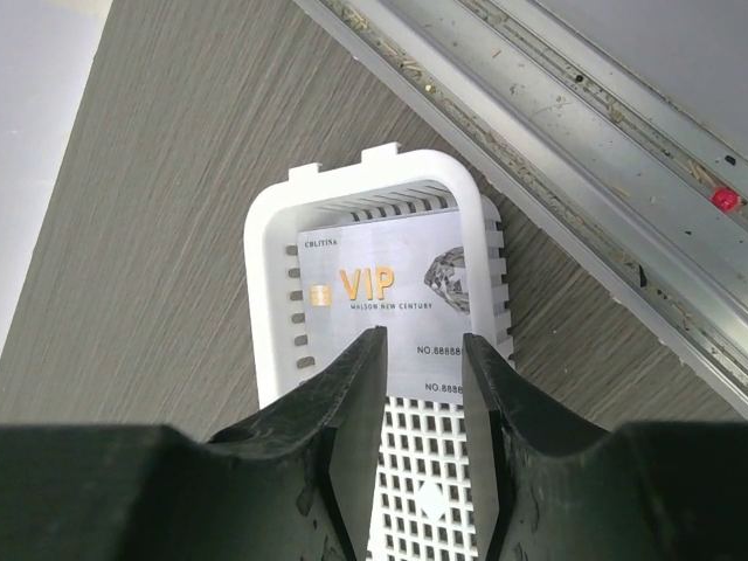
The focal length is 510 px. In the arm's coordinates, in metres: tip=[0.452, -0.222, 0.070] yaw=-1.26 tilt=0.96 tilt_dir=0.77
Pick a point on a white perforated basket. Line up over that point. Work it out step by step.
White perforated basket: pixel (269, 222)
Going straight down, the gripper lands at: (496, 319)
Error right in the picture: about -0.079 m
Error up in the picture: about 0.037 m
Picture right, in the arm's axes = (cos(yaw), sin(yaw)) = (cos(-1.26), sin(-1.26)) = (0.306, -0.952)
Picture up, in the arm's axes = (-sin(yaw), cos(yaw)) = (0.952, 0.306)
Move = error right * picture right + error up * picture up = -0.079 * (0.306, -0.952) + 0.037 * (0.952, 0.306) = (0.011, 0.087) m
New position = tip + move = (0.452, -0.222) + (0.011, 0.087) = (0.463, -0.135) m
Distance to move = sqrt(0.011^2 + 0.087^2) = 0.088 m
Lined up already (within 0.02 m)? 0.088 >= 0.02, so no
